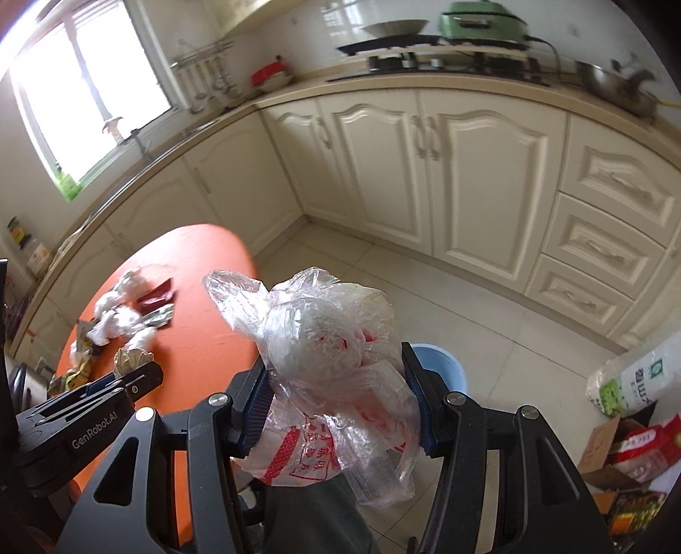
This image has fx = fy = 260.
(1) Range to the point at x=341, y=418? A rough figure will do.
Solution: 90 millimeters.
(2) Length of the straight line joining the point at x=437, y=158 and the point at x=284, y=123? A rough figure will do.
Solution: 730 millimeters.
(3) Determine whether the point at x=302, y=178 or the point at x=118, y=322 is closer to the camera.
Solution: The point at x=118, y=322.
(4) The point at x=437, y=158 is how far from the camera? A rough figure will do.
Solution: 712 millimeters.
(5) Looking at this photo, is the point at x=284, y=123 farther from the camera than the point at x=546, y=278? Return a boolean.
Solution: True
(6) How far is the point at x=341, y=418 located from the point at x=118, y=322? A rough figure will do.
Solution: 336 millimeters.
